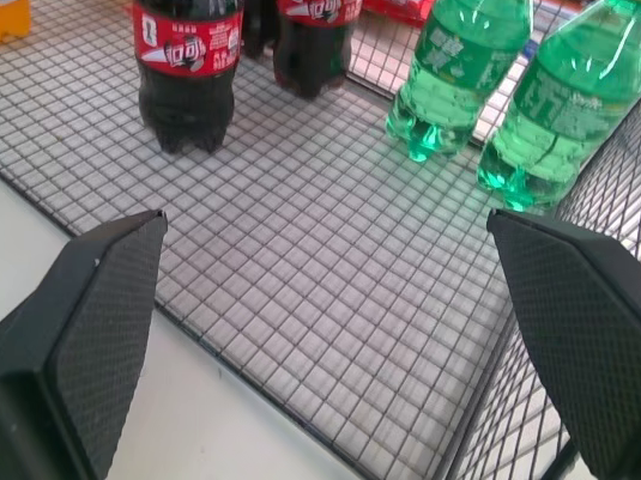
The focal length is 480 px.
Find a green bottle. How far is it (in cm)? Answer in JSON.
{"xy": [477, 30], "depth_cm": 28.1}
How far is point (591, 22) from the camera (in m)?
0.264
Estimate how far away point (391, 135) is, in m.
0.381
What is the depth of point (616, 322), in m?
0.063
